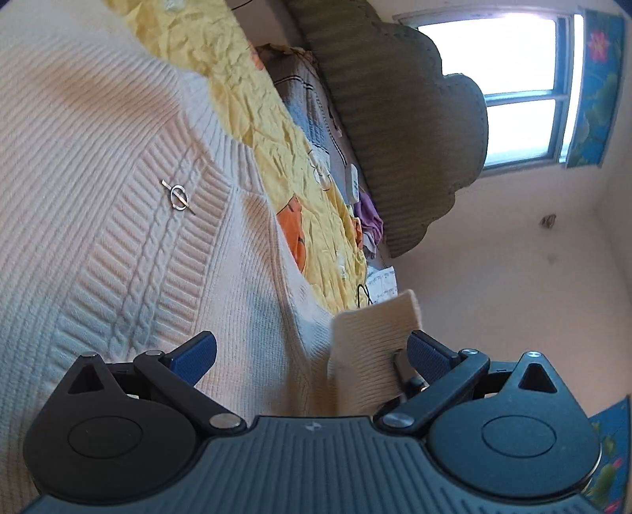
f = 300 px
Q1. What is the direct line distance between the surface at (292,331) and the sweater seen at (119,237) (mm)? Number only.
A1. 200

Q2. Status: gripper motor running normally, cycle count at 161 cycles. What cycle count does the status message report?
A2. 161 cycles

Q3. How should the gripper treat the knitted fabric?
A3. Grip gently, avoid snagging or stretching it.

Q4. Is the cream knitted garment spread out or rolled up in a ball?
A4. It is mostly spread out, with one part raised near the gripper.

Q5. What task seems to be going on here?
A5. The gripper seems to be handling a cream knitted garment laid out on a bed, perhaps to fold or straighten it.

